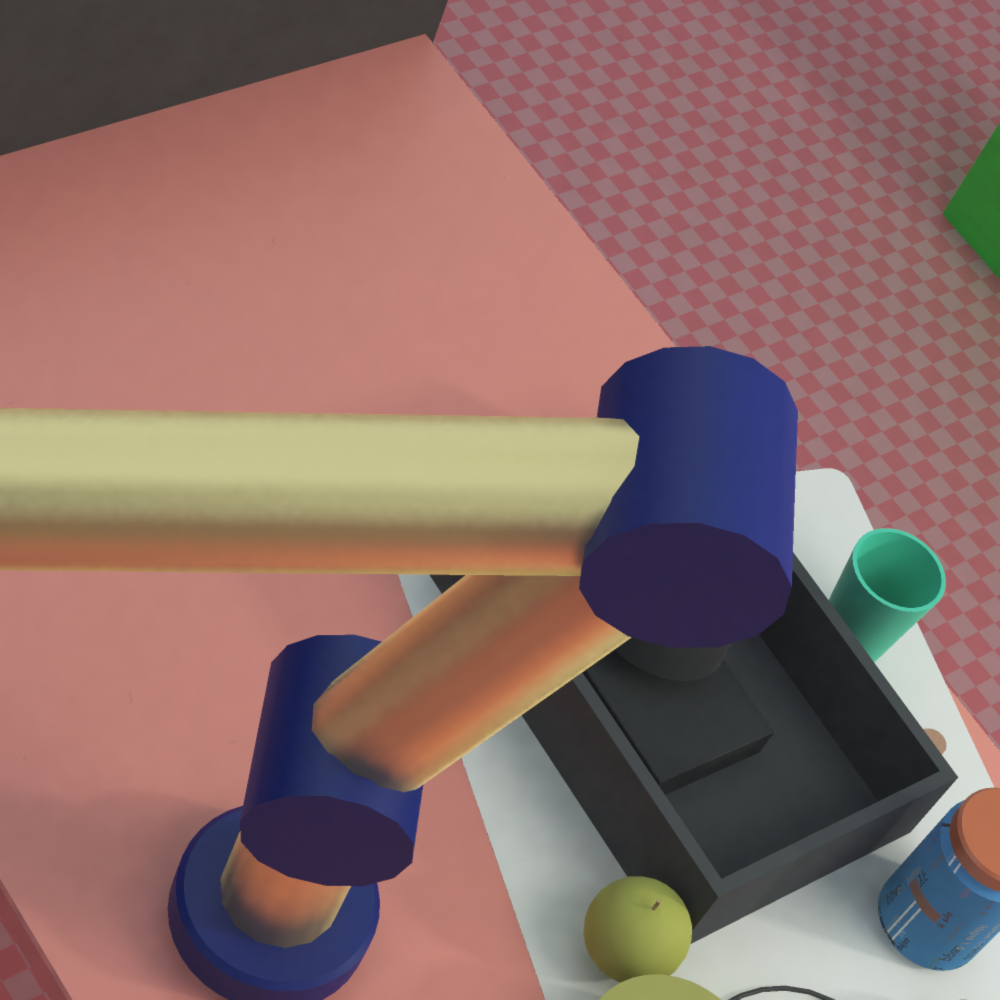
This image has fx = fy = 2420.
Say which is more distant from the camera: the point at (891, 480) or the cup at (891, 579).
the point at (891, 480)
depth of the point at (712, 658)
1.54 metres
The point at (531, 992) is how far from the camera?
1.45 metres
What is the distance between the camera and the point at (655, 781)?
1.47 metres
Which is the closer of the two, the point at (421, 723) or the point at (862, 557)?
the point at (421, 723)
